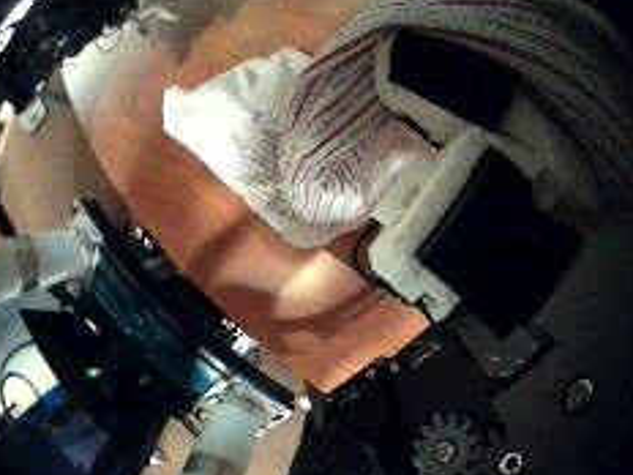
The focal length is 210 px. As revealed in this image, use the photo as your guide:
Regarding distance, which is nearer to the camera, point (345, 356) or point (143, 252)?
point (345, 356)

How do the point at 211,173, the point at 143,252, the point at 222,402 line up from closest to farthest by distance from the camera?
the point at 211,173
the point at 222,402
the point at 143,252

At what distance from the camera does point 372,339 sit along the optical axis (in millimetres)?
228

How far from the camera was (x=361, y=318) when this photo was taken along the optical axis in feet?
0.739

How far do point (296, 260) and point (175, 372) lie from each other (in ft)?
1.115

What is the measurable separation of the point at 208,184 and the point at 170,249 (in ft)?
0.309

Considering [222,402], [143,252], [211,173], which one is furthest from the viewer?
[143,252]

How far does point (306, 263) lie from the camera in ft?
0.718

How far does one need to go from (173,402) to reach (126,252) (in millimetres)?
330

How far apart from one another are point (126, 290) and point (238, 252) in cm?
27.1

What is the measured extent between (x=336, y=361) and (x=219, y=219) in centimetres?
22.0

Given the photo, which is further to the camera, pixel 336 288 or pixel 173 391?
pixel 173 391

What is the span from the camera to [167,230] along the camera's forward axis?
0.213 meters

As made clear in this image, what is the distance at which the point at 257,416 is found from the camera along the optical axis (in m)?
0.278

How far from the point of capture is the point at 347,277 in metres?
0.221

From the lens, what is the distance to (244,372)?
29.8 centimetres

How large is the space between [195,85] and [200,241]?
0.198 metres

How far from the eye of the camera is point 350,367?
232 millimetres

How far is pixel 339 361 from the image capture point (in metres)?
0.231

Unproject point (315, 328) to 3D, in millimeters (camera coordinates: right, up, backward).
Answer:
(-1, -106, -226)

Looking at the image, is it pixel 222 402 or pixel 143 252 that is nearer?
pixel 222 402

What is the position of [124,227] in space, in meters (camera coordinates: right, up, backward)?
(-1.080, 0.062, -0.876)

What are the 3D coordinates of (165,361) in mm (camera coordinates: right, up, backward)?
(-282, -233, -287)
